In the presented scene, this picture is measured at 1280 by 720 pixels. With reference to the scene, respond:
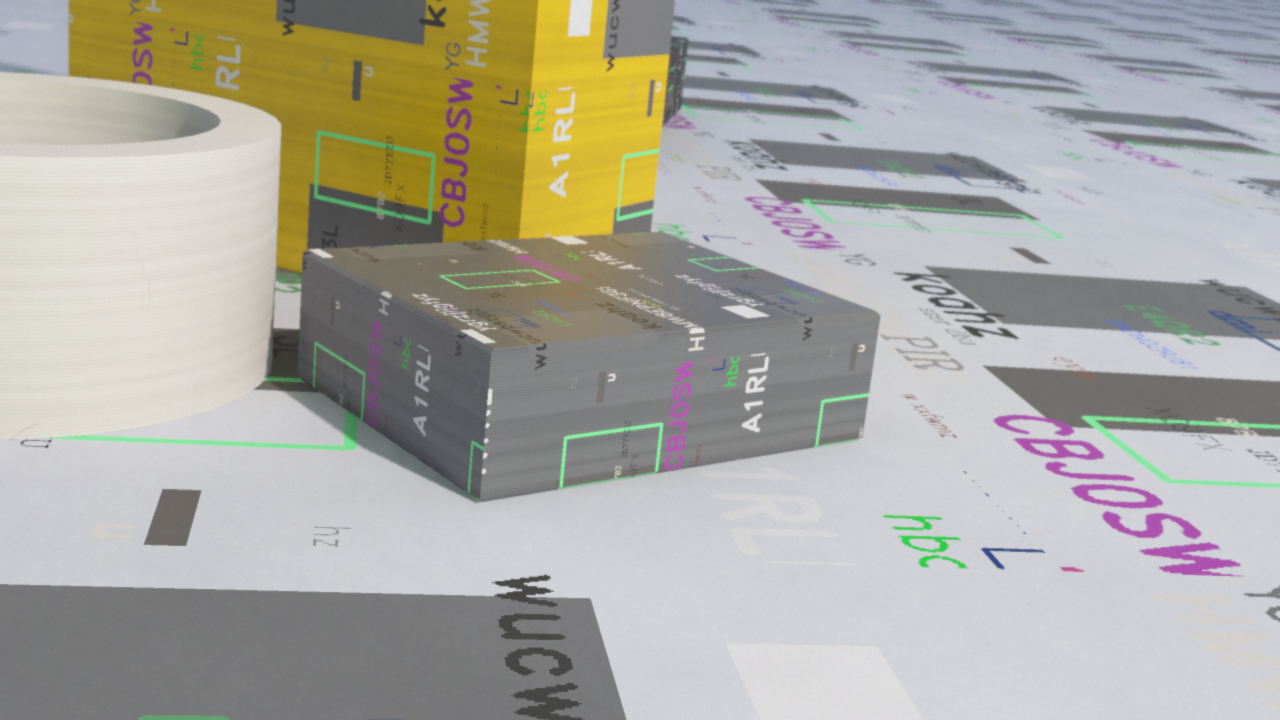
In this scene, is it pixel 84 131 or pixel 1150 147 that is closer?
pixel 84 131

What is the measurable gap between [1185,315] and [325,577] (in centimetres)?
30.1

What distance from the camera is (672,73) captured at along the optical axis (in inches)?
28.19

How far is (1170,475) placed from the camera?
1.022 ft

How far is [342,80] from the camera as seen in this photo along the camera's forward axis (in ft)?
1.230

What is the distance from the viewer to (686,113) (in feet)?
2.513

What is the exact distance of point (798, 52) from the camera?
1.163m

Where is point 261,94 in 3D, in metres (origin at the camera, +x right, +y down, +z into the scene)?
(-0.092, -0.065, 0.388)

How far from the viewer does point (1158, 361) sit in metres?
0.397

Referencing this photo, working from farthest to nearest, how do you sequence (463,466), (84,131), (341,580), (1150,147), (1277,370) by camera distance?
(1150,147) > (1277,370) > (84,131) > (463,466) > (341,580)

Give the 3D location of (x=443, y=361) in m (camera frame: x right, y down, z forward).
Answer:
(-0.033, 0.000, 0.266)

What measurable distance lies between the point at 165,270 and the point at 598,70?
0.132m

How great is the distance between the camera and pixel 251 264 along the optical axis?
0.970ft

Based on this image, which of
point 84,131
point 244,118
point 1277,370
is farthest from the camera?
point 1277,370

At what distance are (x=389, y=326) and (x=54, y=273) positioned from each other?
0.056m

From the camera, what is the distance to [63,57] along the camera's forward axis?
73.3 cm

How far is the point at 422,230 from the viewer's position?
14.64 inches

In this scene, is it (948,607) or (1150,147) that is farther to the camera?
(1150,147)

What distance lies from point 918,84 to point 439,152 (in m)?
0.706

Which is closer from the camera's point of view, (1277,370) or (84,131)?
(84,131)

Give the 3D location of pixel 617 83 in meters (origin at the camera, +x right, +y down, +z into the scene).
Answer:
(-0.005, -0.066, 0.382)

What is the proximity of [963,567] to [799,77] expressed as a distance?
762 mm

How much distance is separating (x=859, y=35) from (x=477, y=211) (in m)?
1.087
